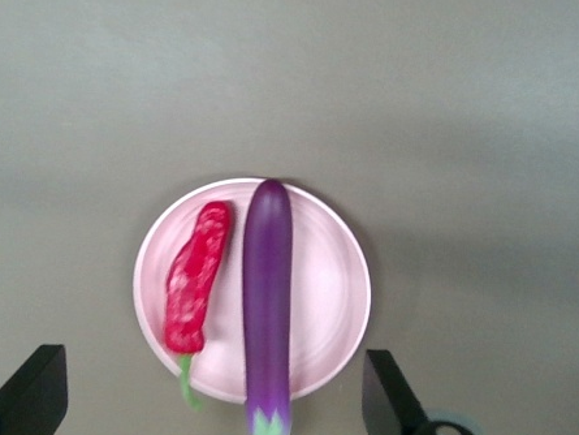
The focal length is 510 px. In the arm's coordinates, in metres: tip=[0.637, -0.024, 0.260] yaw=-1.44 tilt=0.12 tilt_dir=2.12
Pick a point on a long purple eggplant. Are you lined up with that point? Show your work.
Long purple eggplant: pixel (267, 233)
Spot straight below the gripper: (266, 229)
Offset right in the picture ≈ 0.000 m
Offset up in the picture ≈ -0.004 m
Picture right, in the arm's axes = (cos(yaw), sin(yaw)) = (cos(-1.44), sin(-1.44)) = (0.130, -0.991)
Picture up, in the arm's axes = (-sin(yaw), cos(yaw)) = (0.991, 0.130)
Move = offset right · picture right + offset up · picture up = 0.000 · (0.130, -0.991) + (-0.004) · (0.991, 0.130) = (-0.004, -0.001) m
Goal = tip + move = (0.637, -0.024) + (-0.004, -0.001) = (0.633, -0.025) m
Length of the move = √((-0.004)² + (-0.001)²) = 0.004 m
Lined up (within 0.02 m)? 0.004 < 0.02, so yes
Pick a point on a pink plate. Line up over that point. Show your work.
Pink plate: pixel (331, 280)
Spot straight below the gripper: (266, 229)
Offset right in the picture ≈ 0.051 m
Offset up in the picture ≈ -0.053 m
Picture right, in the arm's axes = (cos(yaw), sin(yaw)) = (cos(-1.44), sin(-1.44)) = (0.130, -0.991)
Picture up, in the arm's axes = (-sin(yaw), cos(yaw)) = (0.991, 0.130)
Move = offset right · picture right + offset up · picture up = 0.051 · (0.130, -0.991) + (-0.053) · (0.991, 0.130) = (-0.046, -0.057) m
Goal = tip + move = (0.637, -0.024) + (-0.046, -0.057) = (0.591, -0.081) m
Length of the move = √((-0.046)² + (-0.057)²) = 0.073 m
Lined up already (within 0.02 m)? 0.073 ≥ 0.02, so no
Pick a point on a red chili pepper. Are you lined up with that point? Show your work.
Red chili pepper: pixel (195, 266)
Spot straight below the gripper: (266, 229)
Offset right in the picture ≈ -0.061 m
Offset up in the picture ≈ -0.036 m
Picture right, in the arm's axes = (cos(yaw), sin(yaw)) = (cos(-1.44), sin(-1.44)) = (0.130, -0.991)
Picture up, in the arm's axes = (-sin(yaw), cos(yaw)) = (0.991, 0.130)
Move = offset right · picture right + offset up · picture up = -0.061 · (0.130, -0.991) + (-0.036) · (0.991, 0.130) = (-0.044, 0.056) m
Goal = tip + move = (0.637, -0.024) + (-0.044, 0.056) = (0.593, 0.032) m
Length of the move = √((-0.044)² + 0.056²) = 0.071 m
Lined up (within 0.02 m)? 0.071 ≥ 0.02, so no
